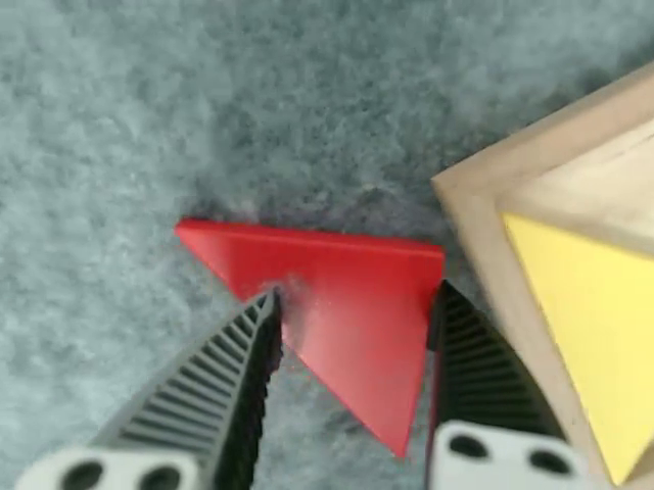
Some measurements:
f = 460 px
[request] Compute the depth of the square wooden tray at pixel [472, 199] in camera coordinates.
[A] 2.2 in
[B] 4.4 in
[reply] B
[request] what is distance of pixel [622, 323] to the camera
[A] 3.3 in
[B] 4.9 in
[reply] B
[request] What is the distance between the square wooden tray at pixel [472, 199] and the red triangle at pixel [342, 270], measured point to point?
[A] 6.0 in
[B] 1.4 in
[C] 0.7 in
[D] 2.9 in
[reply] B
